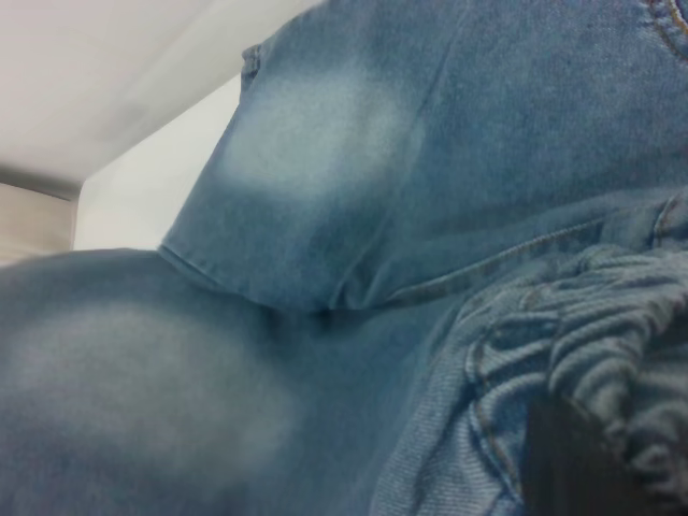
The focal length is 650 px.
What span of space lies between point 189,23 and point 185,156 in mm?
138

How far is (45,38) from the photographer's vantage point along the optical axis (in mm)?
687

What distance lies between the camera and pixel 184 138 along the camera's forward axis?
0.71m

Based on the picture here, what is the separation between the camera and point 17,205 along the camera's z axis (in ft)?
3.51

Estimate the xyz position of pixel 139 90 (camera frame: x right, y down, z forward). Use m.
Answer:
(-0.234, -0.203, 0.772)

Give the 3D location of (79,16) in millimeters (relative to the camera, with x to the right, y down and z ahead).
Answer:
(-253, -241, 641)

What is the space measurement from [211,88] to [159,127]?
146 millimetres

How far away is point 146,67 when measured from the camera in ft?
2.35

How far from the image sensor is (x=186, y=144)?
2.322 feet

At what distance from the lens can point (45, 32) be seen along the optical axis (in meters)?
0.68

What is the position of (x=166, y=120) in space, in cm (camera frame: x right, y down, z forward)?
(-22.2, -18.3, 84.3)

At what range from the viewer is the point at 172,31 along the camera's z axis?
645 mm

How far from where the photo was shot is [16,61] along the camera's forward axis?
74.0 centimetres

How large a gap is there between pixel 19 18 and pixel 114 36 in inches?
3.63

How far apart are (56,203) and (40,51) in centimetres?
43.9

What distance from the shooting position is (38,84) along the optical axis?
31.00 inches

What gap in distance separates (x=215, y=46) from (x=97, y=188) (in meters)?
0.38
